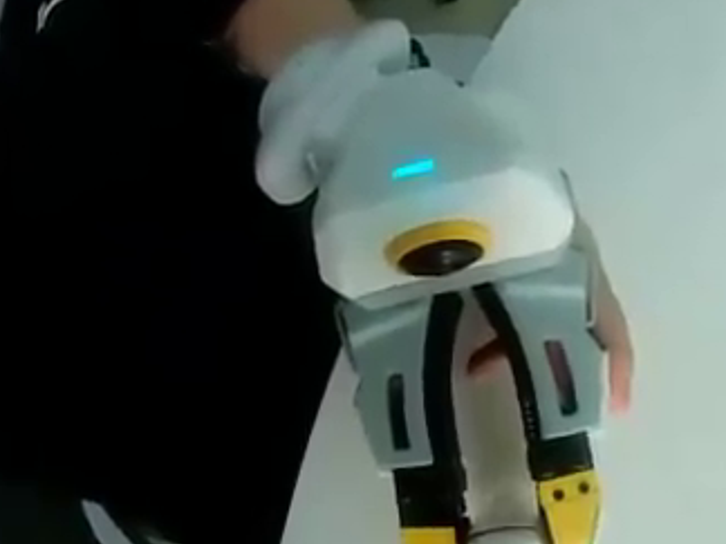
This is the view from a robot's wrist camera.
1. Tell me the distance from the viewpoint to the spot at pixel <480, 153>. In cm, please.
Relative to the camera, the spot at pixel <480, 153> sits at a depth of 10cm.
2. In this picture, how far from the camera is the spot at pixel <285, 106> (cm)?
From the lens, the spot at pixel <285, 106> is about 12cm away.
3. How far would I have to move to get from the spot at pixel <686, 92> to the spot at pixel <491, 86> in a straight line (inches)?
The real-world distance between the spot at pixel <686, 92> and the spot at pixel <491, 86> is approximately 5in.
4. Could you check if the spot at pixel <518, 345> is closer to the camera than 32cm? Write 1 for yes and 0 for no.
1
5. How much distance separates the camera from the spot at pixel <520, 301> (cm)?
The spot at pixel <520, 301> appears at a camera distance of 15cm.
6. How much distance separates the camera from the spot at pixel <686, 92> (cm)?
The range from the camera to the spot at pixel <686, 92> is 23cm.
